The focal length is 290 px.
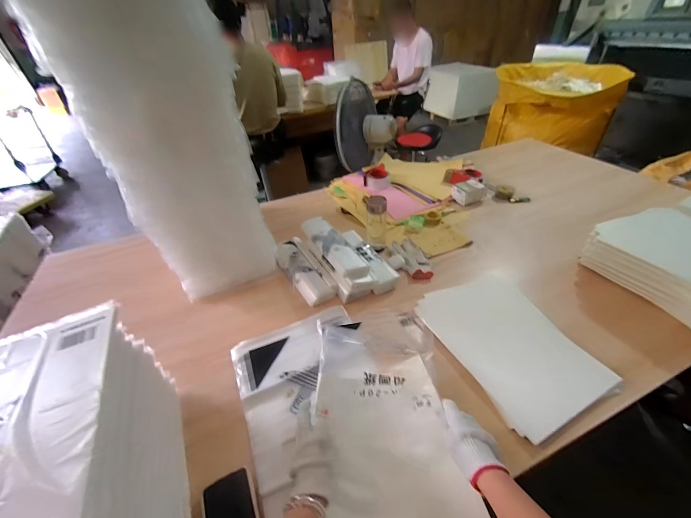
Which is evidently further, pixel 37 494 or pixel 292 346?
pixel 292 346

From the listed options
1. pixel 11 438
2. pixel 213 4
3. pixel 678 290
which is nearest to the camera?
pixel 11 438

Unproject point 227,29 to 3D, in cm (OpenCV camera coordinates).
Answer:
(-63.0, -122.7, 156.6)

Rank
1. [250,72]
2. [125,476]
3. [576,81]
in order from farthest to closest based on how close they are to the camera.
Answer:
[576,81] → [250,72] → [125,476]

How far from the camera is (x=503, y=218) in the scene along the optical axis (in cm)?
110.2

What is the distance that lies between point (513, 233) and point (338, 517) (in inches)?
38.80

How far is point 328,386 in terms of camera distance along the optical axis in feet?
1.904

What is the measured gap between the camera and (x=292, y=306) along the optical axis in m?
0.986

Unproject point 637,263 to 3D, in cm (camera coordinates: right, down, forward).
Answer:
(74.4, 1.2, 74.6)

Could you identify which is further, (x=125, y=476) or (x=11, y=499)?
(x=125, y=476)

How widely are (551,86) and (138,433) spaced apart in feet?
9.568

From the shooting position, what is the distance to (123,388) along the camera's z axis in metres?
0.413

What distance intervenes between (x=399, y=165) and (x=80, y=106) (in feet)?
4.050

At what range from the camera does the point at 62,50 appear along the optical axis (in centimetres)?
47.7

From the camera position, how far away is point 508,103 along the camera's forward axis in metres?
2.087

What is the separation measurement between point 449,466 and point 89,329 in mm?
589

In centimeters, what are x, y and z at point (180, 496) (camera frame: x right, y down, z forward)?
(-26.3, 37.7, 46.5)

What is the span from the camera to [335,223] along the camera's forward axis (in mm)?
1196

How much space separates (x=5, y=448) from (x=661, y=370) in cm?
108.5

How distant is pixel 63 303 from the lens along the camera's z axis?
0.918 metres

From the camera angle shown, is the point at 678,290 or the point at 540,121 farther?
the point at 540,121

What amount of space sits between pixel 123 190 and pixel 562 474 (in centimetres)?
197.2

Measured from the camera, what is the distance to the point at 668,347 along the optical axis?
668mm
